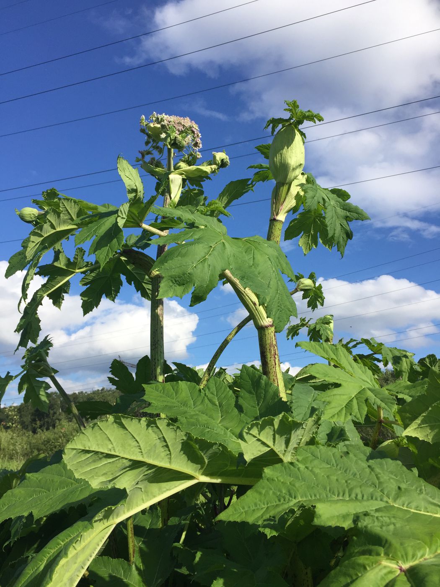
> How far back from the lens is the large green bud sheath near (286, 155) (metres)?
1.84 m
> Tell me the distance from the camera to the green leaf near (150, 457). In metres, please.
1.19 m
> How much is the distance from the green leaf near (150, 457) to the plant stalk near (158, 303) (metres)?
0.82 m
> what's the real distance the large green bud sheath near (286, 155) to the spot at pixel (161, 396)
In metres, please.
0.88 m
